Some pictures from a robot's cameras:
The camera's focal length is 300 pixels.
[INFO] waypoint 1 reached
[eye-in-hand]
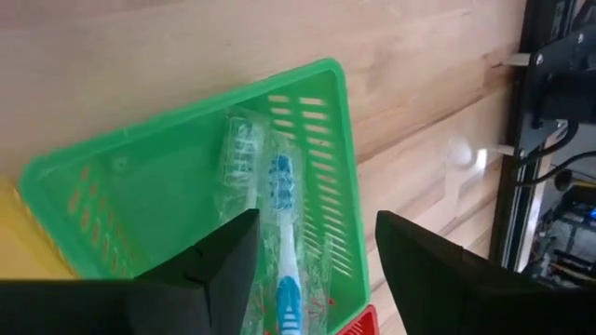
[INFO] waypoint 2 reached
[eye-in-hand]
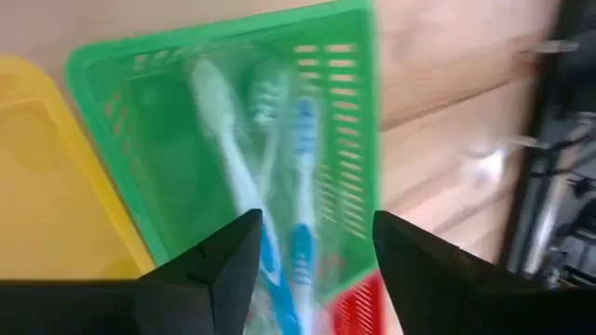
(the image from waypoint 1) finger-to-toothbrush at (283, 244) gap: 2.0 in.
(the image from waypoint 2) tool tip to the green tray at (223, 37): 2.8 in.
